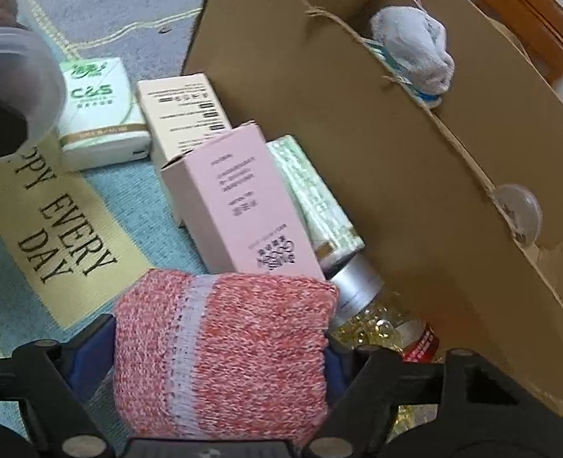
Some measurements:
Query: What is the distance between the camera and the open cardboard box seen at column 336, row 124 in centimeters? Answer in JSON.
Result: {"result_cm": 17.9}
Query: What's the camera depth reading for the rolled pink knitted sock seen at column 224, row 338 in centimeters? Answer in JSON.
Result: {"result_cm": 11.5}
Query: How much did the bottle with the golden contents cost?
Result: Can't tell from the photo
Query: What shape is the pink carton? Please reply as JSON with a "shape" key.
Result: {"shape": "rectangular box"}
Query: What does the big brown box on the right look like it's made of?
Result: Corrugated cardboard
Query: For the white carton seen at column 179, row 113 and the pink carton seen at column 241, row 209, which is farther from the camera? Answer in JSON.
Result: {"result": "white carton"}
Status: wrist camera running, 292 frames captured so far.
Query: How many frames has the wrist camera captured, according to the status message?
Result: 292 frames
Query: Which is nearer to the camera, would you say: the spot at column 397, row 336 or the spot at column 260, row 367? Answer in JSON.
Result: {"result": "spot at column 260, row 367"}
